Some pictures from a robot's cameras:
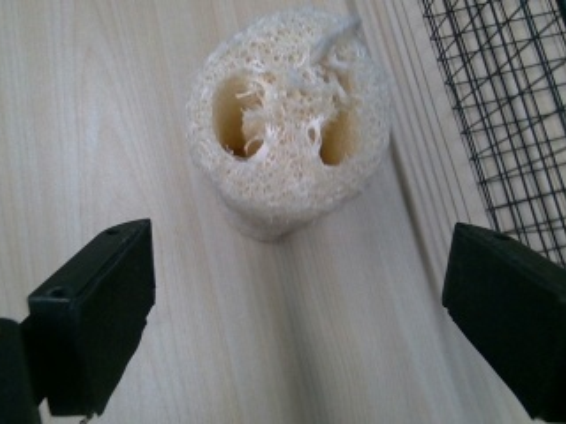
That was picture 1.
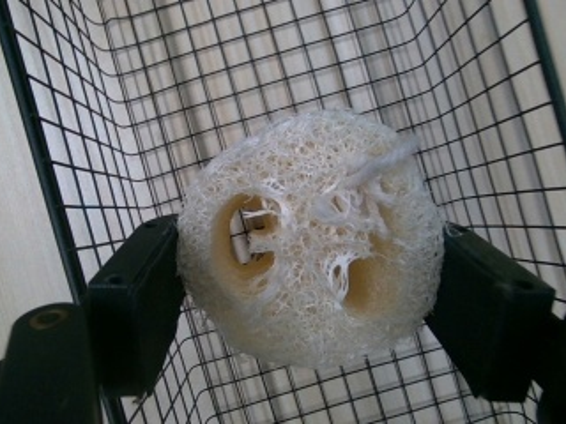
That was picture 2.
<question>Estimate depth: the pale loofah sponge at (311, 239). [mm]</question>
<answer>around 75 mm</answer>
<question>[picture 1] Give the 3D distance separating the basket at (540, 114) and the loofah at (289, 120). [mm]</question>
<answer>around 154 mm</answer>
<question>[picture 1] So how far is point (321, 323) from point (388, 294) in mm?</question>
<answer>around 35 mm</answer>
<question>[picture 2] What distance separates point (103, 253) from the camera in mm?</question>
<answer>around 182 mm</answer>
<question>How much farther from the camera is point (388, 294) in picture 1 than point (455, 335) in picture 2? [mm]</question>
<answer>106 mm</answer>
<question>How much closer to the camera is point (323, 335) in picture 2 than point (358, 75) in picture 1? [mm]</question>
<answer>37 mm</answer>
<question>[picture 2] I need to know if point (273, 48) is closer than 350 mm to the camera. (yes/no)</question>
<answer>yes</answer>
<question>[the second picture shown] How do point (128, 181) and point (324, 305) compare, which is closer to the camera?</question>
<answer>point (324, 305)</answer>
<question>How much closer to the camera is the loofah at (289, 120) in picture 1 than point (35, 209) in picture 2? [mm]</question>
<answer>63 mm</answer>
